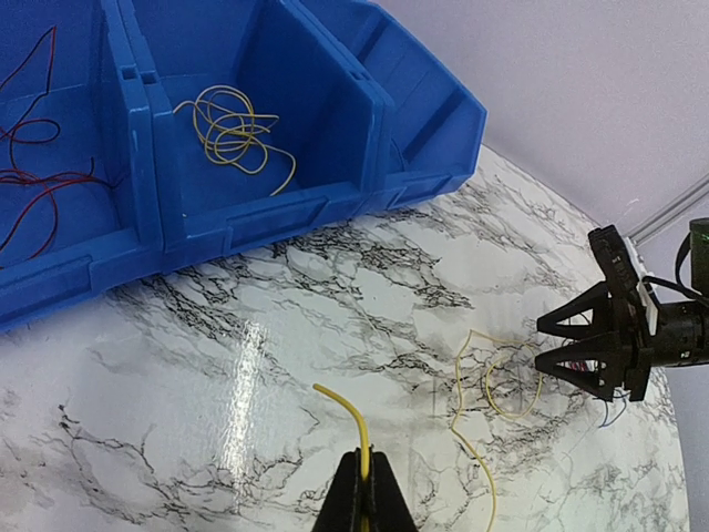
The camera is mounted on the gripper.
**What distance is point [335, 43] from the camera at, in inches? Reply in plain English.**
In camera coordinates, point [335, 43] has a depth of 9.8 inches.

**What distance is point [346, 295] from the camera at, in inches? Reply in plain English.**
In camera coordinates, point [346, 295] has a depth of 11.2 inches.

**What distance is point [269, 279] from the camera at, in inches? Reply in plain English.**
In camera coordinates, point [269, 279] has a depth of 10.2 inches.

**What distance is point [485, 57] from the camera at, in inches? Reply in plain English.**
In camera coordinates, point [485, 57] has a depth of 18.0 inches.

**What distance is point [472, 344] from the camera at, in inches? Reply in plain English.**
In camera coordinates, point [472, 344] has a depth of 12.7 inches.

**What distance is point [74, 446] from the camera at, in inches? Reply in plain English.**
In camera coordinates, point [74, 446] has a depth of 5.8 inches.

